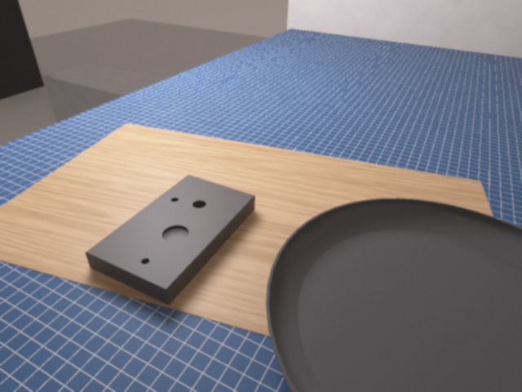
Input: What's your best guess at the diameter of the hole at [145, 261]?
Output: 0.006 meters
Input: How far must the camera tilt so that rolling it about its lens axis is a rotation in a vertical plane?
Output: 35 degrees
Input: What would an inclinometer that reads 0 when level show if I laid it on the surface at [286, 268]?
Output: 39 degrees
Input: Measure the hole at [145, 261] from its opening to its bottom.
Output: 0.004 meters
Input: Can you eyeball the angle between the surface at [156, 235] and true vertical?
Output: 90 degrees
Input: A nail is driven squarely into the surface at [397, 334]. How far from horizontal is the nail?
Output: 90 degrees
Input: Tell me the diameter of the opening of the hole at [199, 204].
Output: 0.011 meters
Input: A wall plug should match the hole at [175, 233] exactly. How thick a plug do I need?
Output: 0.019 meters
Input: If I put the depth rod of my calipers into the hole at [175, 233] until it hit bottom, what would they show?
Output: 0.004 meters
